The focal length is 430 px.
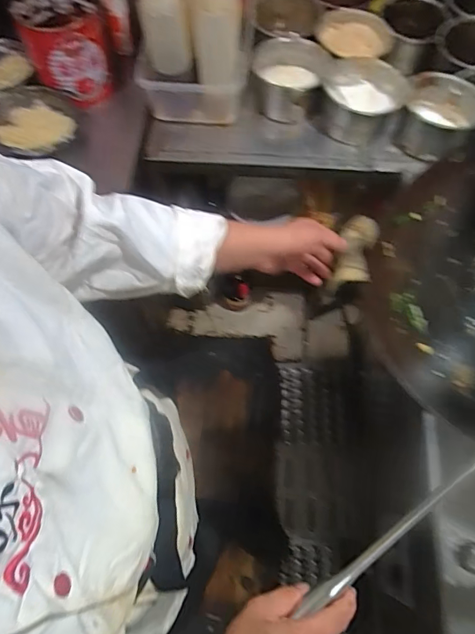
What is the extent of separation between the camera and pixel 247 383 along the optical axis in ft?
4.889

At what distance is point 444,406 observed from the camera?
0.599 m

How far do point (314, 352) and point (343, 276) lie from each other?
0.960 meters

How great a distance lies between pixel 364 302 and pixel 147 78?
101.6 centimetres

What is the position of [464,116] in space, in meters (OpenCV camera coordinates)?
(0.457, -0.402, 0.866)

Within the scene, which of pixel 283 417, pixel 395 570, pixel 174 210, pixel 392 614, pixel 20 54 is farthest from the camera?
pixel 283 417

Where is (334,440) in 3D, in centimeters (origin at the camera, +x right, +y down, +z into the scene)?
(31.2, 39.7, 136.8)

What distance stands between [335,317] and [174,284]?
1.145 meters

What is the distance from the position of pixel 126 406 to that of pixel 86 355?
5.4 centimetres

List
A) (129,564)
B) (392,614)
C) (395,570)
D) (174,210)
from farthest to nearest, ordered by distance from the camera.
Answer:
(392,614)
(395,570)
(174,210)
(129,564)

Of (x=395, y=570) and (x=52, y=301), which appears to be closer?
(x=52, y=301)

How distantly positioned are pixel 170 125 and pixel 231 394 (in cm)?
87.4

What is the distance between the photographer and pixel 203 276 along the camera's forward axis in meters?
0.507

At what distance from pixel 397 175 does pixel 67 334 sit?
731 mm

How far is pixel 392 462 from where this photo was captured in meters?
1.284

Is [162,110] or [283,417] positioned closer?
[162,110]

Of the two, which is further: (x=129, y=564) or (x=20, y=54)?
(x=20, y=54)

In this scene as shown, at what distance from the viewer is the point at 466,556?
0.475 meters

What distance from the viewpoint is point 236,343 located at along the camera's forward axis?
5.129 feet

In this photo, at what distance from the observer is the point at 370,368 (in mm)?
1454

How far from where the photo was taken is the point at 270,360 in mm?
1532

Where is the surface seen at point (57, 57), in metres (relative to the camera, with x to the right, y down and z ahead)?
(-0.344, -0.494, 0.824)

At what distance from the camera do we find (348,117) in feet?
2.722
